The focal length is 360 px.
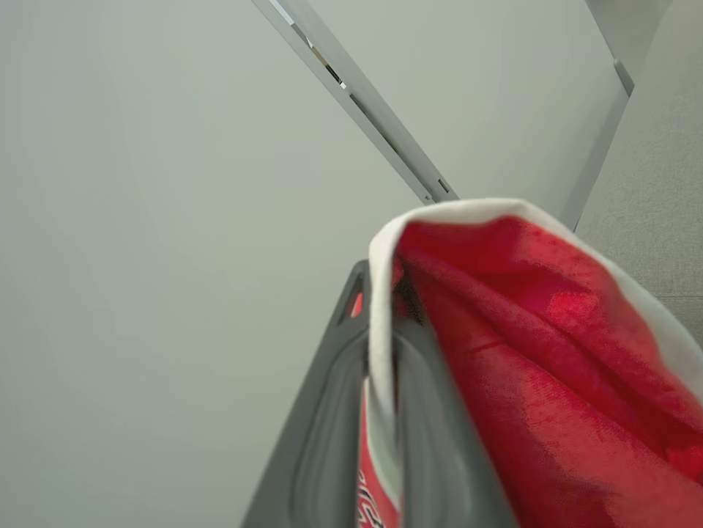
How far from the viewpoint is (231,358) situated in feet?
1.648

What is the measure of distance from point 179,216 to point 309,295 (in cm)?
21.5

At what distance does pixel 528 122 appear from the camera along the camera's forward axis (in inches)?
31.61

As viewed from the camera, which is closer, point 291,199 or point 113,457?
point 113,457

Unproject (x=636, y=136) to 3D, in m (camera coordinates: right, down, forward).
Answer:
(0.458, -0.205, 0.536)

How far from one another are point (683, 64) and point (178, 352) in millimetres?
925

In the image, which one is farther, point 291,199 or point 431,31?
point 431,31

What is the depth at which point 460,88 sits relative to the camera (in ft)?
2.395

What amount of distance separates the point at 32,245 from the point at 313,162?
37.6cm

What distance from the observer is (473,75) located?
73.9 cm

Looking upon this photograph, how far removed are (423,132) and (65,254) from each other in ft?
1.978

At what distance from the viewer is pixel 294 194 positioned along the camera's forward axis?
1.863 feet

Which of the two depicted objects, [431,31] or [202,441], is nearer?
[202,441]

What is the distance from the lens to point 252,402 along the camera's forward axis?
0.511m

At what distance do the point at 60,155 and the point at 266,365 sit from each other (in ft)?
1.196

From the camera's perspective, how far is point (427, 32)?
70.8cm

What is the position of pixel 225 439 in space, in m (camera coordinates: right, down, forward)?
(-0.169, 0.235, 0.490)

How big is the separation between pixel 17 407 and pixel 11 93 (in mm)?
343

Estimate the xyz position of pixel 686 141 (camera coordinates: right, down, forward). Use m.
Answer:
(0.465, -0.170, 0.455)

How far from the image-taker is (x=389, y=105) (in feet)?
2.151

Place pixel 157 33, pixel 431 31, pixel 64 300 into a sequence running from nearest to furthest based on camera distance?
1. pixel 64 300
2. pixel 157 33
3. pixel 431 31

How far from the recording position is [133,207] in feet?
1.483

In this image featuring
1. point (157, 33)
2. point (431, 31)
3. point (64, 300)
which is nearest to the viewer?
point (64, 300)
